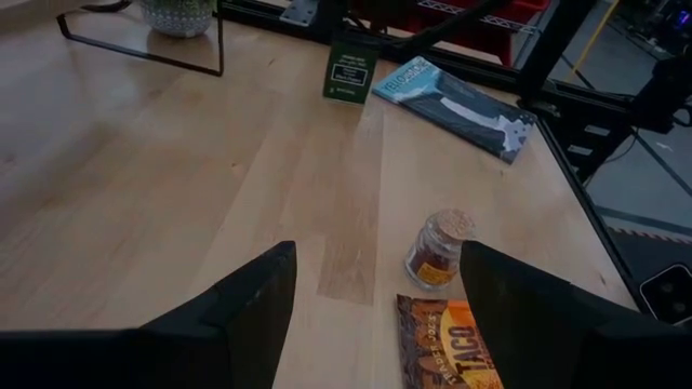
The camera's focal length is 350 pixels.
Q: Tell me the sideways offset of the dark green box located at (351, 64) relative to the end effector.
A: 0.7 cm to the left
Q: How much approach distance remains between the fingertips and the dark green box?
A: Around 37.2 cm
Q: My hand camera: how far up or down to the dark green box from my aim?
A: 6.4 cm up
